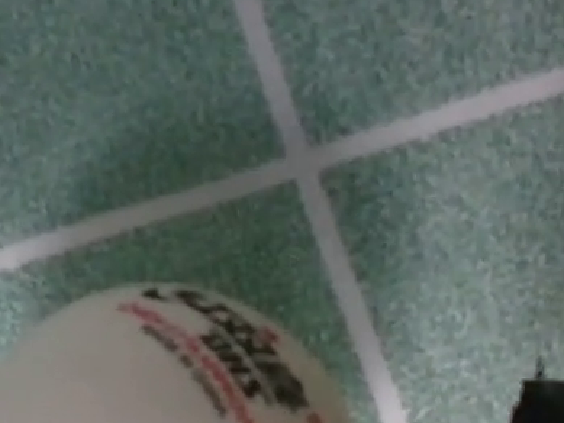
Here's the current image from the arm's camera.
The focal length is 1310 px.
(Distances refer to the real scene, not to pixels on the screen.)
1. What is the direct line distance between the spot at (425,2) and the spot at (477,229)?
about 1.0 in
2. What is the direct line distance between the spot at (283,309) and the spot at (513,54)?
about 1.4 in
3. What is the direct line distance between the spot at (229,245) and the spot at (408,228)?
about 0.7 in
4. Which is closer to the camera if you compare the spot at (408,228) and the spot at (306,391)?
the spot at (306,391)
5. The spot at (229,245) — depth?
about 5.6 in
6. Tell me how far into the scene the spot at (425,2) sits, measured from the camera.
about 5.3 in
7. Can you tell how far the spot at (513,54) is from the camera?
about 5.4 in
